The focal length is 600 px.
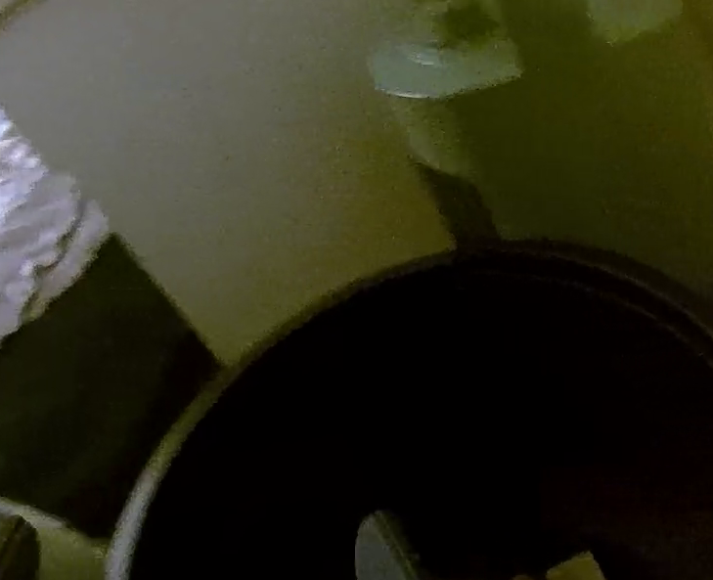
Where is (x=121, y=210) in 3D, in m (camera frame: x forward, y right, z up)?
(0.560, -0.224, 0.082)

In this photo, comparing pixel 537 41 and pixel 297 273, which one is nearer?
pixel 537 41

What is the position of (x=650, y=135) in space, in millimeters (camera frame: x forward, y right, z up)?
(251, 139, 73)

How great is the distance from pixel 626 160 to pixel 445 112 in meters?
0.09

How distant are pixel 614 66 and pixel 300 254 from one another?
38.9cm

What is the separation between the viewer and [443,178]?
0.995 feet

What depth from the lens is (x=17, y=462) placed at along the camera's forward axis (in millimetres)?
625

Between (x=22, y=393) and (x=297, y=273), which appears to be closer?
(x=297, y=273)

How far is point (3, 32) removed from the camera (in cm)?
43.4

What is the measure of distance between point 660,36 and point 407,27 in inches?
5.80

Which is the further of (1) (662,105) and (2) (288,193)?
(2) (288,193)

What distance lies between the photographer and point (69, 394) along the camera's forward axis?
739mm

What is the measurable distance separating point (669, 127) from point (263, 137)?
337 mm

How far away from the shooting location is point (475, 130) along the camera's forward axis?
0.854 feet

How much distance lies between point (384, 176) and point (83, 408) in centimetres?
51.8

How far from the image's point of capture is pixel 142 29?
43.8 centimetres

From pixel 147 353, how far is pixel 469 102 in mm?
763

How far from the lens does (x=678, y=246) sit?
0.29 metres

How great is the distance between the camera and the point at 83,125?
49.8 centimetres

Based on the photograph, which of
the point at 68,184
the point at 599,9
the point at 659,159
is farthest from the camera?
the point at 68,184

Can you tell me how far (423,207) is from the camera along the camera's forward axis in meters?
0.53

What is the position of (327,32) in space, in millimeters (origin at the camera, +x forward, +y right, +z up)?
(435, -12, 195)

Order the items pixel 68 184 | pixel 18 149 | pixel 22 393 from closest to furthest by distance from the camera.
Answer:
1. pixel 22 393
2. pixel 68 184
3. pixel 18 149
